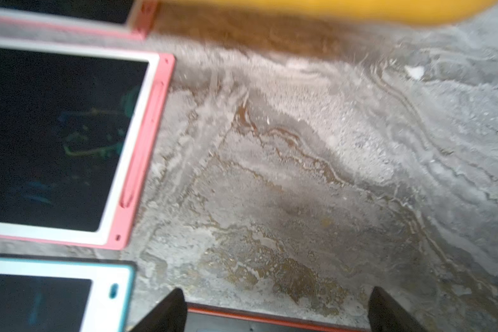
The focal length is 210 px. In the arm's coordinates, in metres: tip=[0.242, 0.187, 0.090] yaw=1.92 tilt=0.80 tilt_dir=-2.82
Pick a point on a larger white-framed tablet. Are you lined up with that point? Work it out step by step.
Larger white-framed tablet: at (56, 310)
Going straight down, the gripper lands at: (279, 283)
Gap right in the image ≈ -0.173 m
Gap up in the image ≈ -0.019 m
Image right, in the arm's axes = (cos(yaw), sin(yaw)) = (cos(1.92), sin(1.92)) = (-0.342, 0.940)
Image up, in the arm's axes = (-sin(yaw), cos(yaw)) = (-0.940, -0.342)
Move = gap right × image right + gap up × image up = -0.173 × (-0.342, 0.940) + (-0.019) × (-0.940, -0.342) = (0.077, -0.156) m
Goal = tip + move = (0.242, 0.187) + (0.077, -0.156) = (0.319, 0.031) m
Distance to move = √(0.077² + (-0.156)²) = 0.174 m
Lined up (within 0.02 m)? 0.174 ≥ 0.02, so no
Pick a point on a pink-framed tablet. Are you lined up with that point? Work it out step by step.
Pink-framed tablet: at (75, 104)
Going straight down, the gripper lands at: (279, 283)
Gap right in the image ≈ -0.209 m
Gap up in the image ≈ 0.154 m
Image right, in the arm's axes = (cos(yaw), sin(yaw)) = (cos(1.92), sin(1.92)) = (-0.342, 0.940)
Image up, in the arm's axes = (-sin(yaw), cos(yaw)) = (-0.940, -0.342)
Move = gap right × image right + gap up × image up = -0.209 × (-0.342, 0.940) + 0.154 × (-0.940, -0.342) = (-0.073, -0.249) m
Goal = tip + move = (0.242, 0.187) + (-0.073, -0.249) = (0.169, -0.062) m
Distance to move = √((-0.073)² + (-0.249)²) = 0.259 m
Lined up (within 0.02 m)? 0.259 ≥ 0.02, so no
